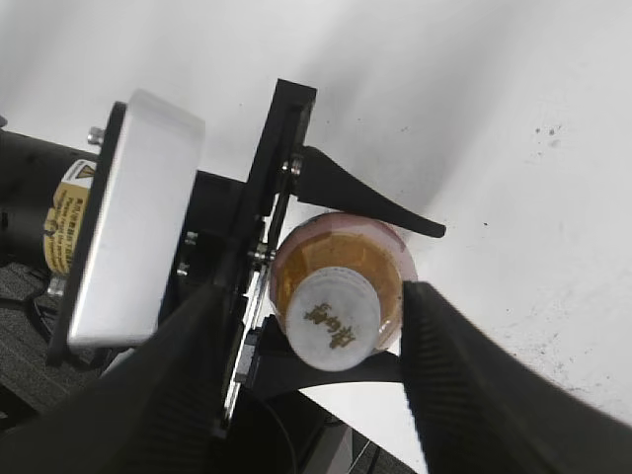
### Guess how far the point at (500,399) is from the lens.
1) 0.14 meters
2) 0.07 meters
2) 0.07 meters

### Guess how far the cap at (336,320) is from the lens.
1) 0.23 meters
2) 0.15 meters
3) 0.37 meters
2) 0.15 meters

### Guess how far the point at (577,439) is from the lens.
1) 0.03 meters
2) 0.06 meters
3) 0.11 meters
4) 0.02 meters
2) 0.06 meters

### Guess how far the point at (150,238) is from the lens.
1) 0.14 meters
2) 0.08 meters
1) 0.14 meters

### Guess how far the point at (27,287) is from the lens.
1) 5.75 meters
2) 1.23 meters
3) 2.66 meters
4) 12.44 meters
2) 1.23 meters

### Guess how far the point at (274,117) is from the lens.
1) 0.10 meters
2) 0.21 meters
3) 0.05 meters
2) 0.21 meters

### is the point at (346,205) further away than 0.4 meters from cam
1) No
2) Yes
1) No

